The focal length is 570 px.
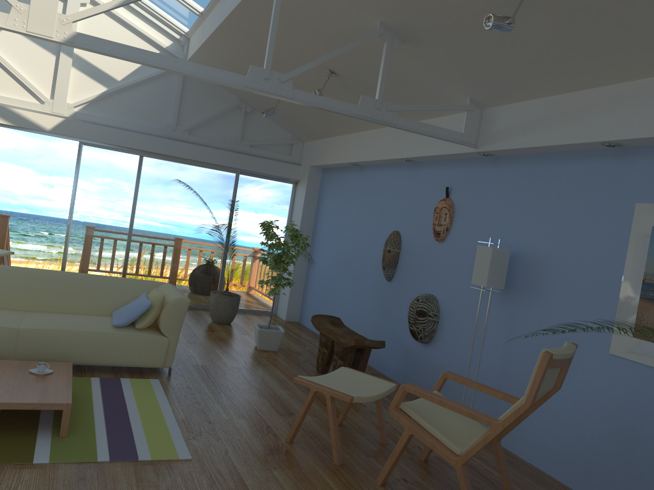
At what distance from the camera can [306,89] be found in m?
6.17

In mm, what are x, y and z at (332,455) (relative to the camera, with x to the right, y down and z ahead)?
(34, 1320, 3552)

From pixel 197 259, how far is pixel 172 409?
13.2 ft

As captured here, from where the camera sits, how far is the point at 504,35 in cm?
357

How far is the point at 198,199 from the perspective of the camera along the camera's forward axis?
768 centimetres

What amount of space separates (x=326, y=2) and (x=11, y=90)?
14.6ft

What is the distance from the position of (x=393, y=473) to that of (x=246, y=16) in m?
4.08

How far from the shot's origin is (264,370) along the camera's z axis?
525 centimetres

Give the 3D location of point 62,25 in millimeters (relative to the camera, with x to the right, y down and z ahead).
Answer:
(-1551, -1285, 3318)

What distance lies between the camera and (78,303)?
4.87m

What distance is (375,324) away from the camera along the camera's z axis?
6.10m

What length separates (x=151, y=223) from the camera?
294 inches

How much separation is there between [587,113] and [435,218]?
1.87m

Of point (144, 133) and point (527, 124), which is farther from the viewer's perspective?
point (144, 133)

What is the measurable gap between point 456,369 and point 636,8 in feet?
9.84

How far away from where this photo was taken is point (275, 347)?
19.8 feet

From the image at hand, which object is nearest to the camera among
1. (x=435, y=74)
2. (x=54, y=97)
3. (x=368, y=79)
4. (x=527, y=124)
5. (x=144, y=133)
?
(x=527, y=124)

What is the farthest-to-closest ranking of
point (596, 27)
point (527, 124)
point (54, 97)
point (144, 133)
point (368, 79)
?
point (144, 133), point (54, 97), point (368, 79), point (527, 124), point (596, 27)

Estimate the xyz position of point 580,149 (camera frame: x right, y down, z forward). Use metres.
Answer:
(1.73, -0.65, 3.87)

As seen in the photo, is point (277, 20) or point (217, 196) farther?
point (217, 196)

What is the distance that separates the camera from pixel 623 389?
11.1ft

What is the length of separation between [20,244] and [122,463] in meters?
11.3
